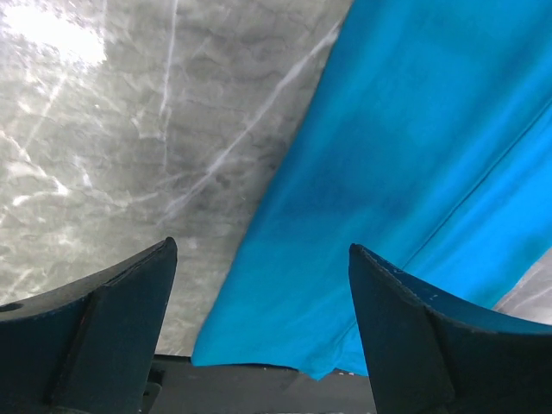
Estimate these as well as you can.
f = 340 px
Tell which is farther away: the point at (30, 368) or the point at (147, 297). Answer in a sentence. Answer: Of the point at (30, 368) and the point at (147, 297), the one farther from the camera is the point at (147, 297).
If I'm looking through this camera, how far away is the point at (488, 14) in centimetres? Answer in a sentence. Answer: The point at (488, 14) has a depth from the camera of 13.3 cm.
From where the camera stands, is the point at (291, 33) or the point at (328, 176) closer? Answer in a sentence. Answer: The nearer to the camera, of the point at (291, 33) and the point at (328, 176), is the point at (291, 33).
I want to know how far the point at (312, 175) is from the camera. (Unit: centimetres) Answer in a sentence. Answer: The camera is separated from the point at (312, 175) by 16.6 cm.
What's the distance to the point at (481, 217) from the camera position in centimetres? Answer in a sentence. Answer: Measured from the camera, the point at (481, 217) is 20.7 cm away.
